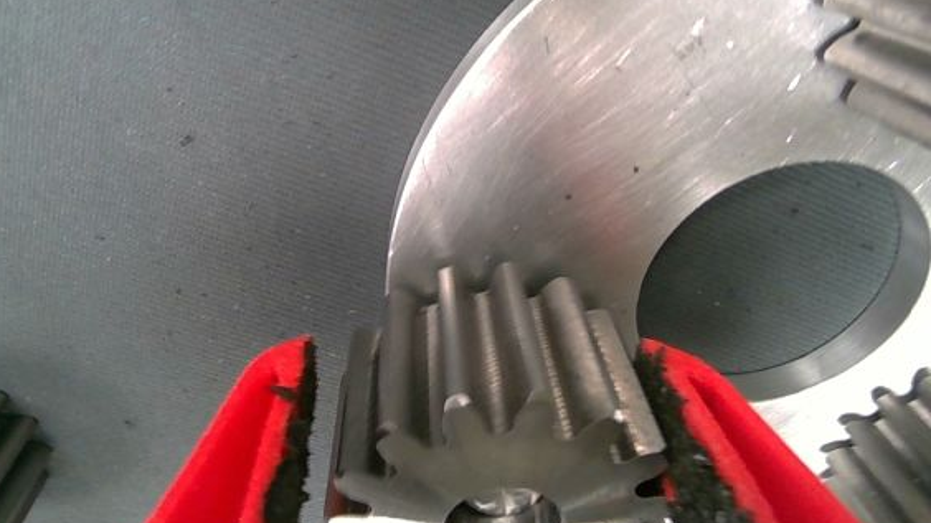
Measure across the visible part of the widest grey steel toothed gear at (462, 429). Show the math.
Physical size ≈ 4.0 cm
Edge pixels: (338, 431), (655, 428)
Apparent size = sqrt((655 - 338)^2 + (431 - 428)^2) = 317 px
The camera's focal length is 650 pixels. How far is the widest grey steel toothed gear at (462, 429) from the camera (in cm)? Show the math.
Depth = focal length * physical size / apparent size = 650 * 4.0 / 317 = 8.2 cm
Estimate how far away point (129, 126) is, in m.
0.10
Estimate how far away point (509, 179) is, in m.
0.10
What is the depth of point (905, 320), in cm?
11.4
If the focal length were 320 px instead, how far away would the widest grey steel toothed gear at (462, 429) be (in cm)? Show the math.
Depth = focal length * physical size / apparent size = 320 * 4.0 / 317 = 4.0 cm
